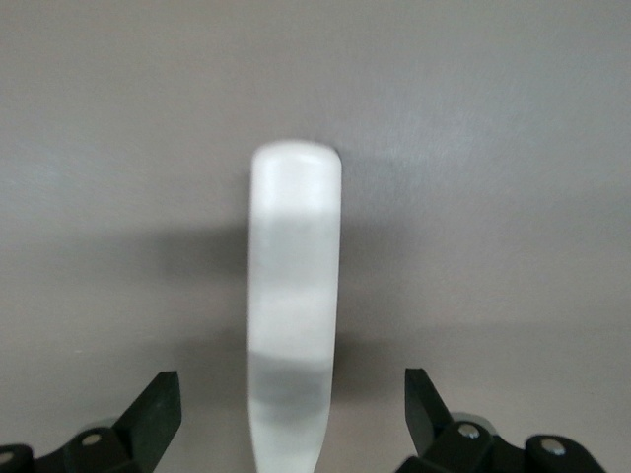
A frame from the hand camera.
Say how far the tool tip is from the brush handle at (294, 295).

Close to 1.4 in.

